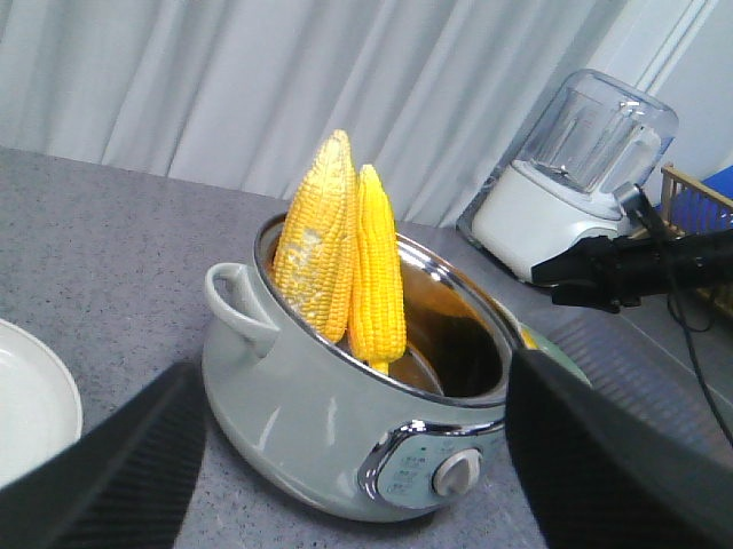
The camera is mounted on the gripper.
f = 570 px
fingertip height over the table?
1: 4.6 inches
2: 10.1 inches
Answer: 2: 10.1 inches
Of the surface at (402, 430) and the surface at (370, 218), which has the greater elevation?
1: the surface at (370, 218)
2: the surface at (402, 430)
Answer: 1: the surface at (370, 218)
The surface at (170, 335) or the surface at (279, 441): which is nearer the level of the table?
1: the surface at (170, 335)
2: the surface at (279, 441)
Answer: 1: the surface at (170, 335)
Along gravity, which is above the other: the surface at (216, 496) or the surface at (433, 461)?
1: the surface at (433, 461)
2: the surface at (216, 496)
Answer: 1: the surface at (433, 461)
